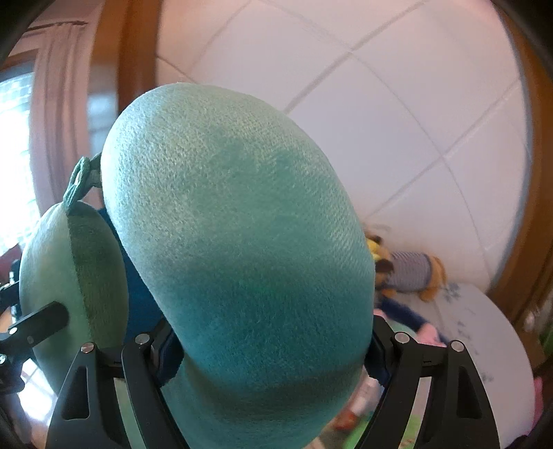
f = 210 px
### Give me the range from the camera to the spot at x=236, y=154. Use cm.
6.5 cm.

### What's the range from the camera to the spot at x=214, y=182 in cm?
6.3 cm.

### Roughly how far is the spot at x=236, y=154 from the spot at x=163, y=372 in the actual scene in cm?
8.6 cm.

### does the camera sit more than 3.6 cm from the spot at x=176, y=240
Yes.

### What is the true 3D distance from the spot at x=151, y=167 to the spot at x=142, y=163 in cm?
0.5 cm.

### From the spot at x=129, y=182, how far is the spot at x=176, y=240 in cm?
2.9 cm.

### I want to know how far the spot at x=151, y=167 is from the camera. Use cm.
6.2 cm.

